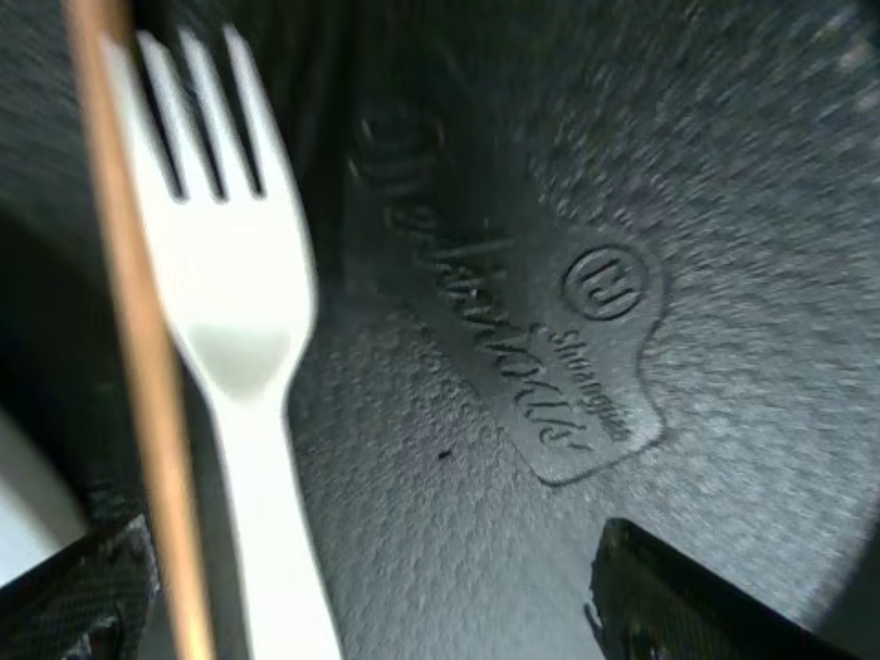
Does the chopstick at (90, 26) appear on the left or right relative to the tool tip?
Left.

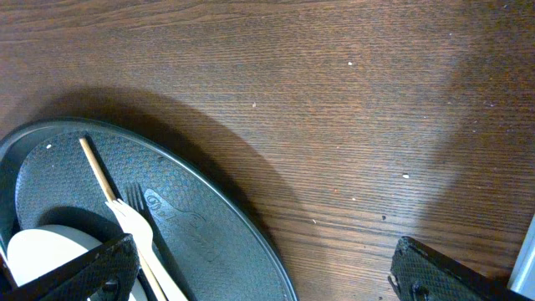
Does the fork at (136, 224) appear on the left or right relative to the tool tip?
Left.

